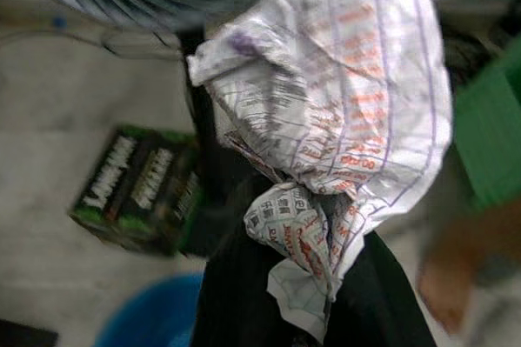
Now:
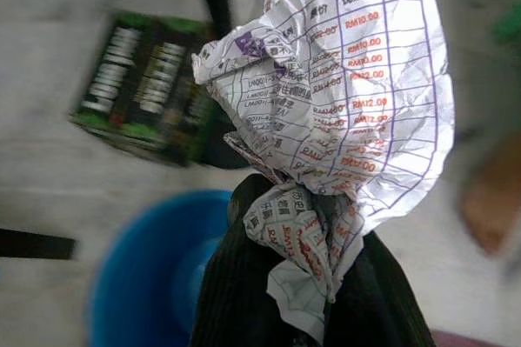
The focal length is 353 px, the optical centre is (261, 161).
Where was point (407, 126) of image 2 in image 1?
moved
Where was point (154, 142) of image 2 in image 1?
[145, 233]
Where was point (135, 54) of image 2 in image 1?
[130, 159]
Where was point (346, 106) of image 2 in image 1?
moved
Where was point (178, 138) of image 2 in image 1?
[166, 229]
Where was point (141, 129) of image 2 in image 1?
[134, 222]
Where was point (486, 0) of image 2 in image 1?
hidden
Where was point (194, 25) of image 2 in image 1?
[184, 136]
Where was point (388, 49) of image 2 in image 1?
moved
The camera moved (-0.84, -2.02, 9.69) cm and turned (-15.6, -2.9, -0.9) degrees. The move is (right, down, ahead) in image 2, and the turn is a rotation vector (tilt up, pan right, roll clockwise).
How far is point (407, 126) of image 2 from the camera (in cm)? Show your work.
Same point in image 1: it moved, so can't triangulate
Depth by eye ~ 6.4 cm
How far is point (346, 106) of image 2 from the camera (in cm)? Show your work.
Same point in image 1: it moved, so can't triangulate
Depth by eye ~ 6.5 cm
